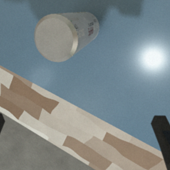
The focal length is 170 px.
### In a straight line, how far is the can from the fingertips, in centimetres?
9.5

